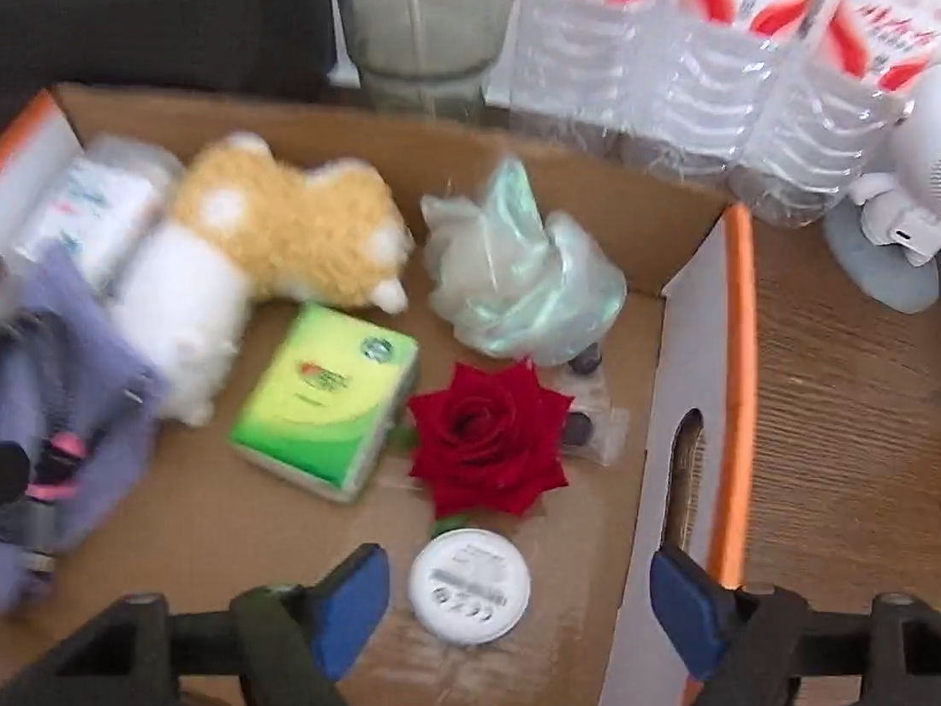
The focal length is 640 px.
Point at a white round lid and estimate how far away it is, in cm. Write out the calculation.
Location: (469, 587)
Edge pixels: (409, 587), (531, 587)
Size in the image = 531 - 409 = 122 px
Real size ≈ 4.2 cm
Depth = focal length * real size / size in the image = 640 * 4.2 / 122 = 22.0 cm
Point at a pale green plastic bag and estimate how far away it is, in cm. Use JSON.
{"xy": [521, 278], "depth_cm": 22.1}
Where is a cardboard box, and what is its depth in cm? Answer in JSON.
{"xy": [700, 390], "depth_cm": 21.6}
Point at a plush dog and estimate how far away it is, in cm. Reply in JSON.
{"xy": [264, 253], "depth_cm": 22.1}
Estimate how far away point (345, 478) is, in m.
0.21
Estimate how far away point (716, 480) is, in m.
0.18
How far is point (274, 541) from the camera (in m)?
0.22
